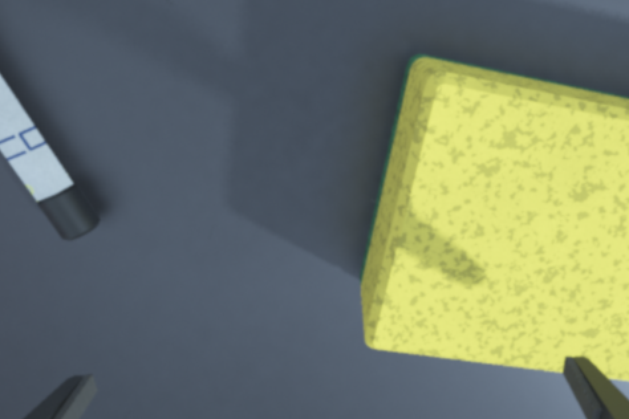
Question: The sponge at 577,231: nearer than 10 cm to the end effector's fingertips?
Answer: yes

